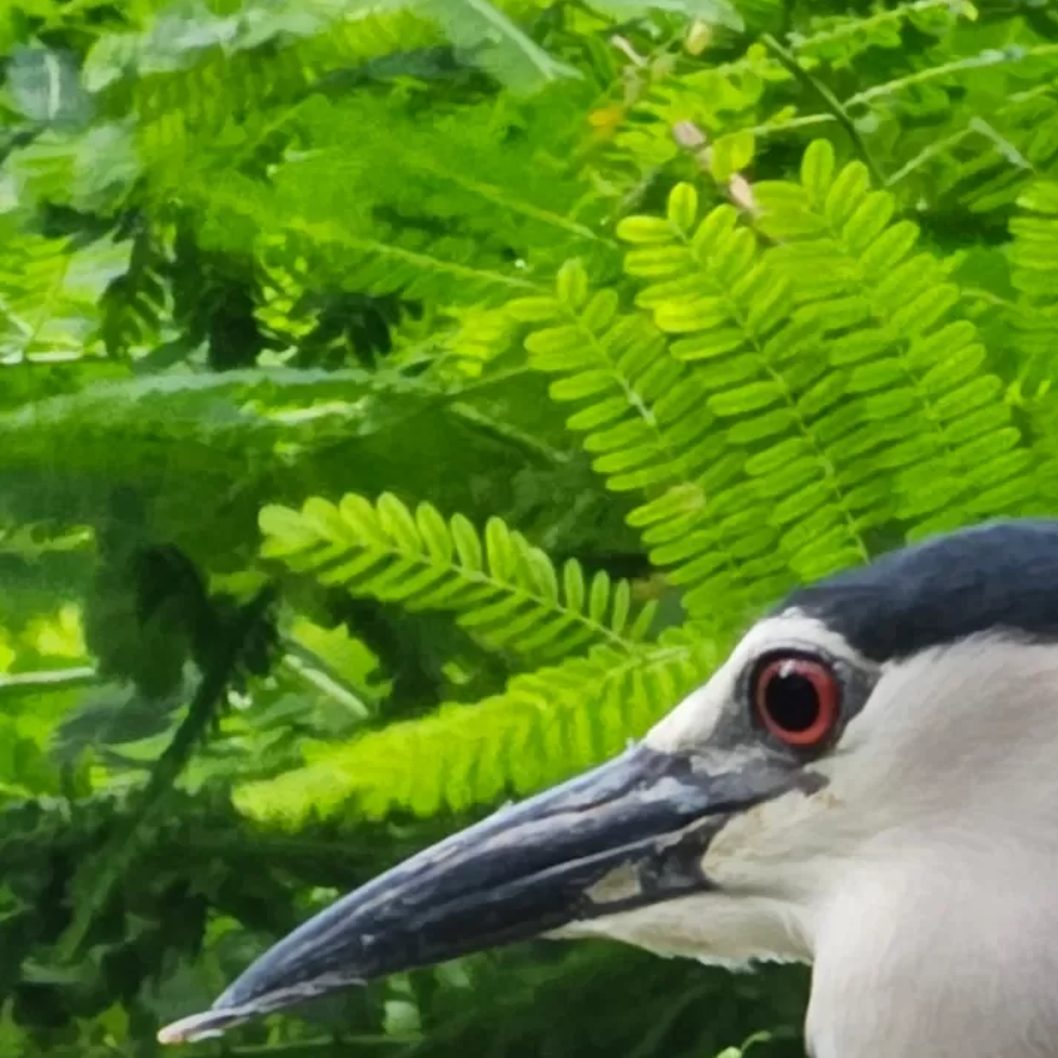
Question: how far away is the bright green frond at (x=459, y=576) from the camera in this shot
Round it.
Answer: 78 centimetres

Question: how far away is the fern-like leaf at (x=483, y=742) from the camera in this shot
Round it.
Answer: 77 centimetres

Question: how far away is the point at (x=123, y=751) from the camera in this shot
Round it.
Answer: 95 centimetres

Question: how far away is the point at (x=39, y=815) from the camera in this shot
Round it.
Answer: 94 centimetres

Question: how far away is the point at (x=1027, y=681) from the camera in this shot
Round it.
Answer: 64 centimetres

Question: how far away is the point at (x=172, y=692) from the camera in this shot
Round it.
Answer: 93 centimetres

